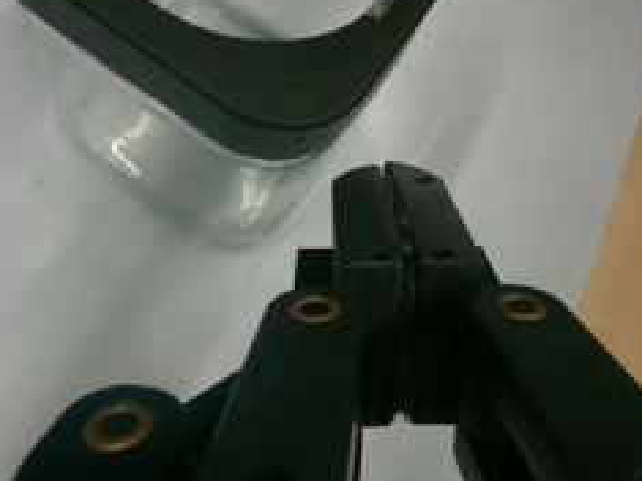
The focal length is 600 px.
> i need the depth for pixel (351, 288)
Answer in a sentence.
Along the camera's viewing axis, pixel (351, 288) is 6.5 cm out.
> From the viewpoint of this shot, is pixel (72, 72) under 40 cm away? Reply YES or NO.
YES
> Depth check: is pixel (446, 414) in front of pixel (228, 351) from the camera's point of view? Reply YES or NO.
YES
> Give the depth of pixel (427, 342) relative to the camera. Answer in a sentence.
The camera sees pixel (427, 342) at a depth of 6.7 cm.
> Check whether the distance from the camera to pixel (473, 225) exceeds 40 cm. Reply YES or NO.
NO
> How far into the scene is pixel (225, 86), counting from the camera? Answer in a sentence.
Pixel (225, 86) is at a depth of 9.5 cm.
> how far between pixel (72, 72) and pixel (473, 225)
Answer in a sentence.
Measured point to point, pixel (72, 72) and pixel (473, 225) are 13.5 cm apart.
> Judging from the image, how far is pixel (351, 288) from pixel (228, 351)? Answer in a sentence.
The distance of pixel (351, 288) from pixel (228, 351) is about 10.9 cm.
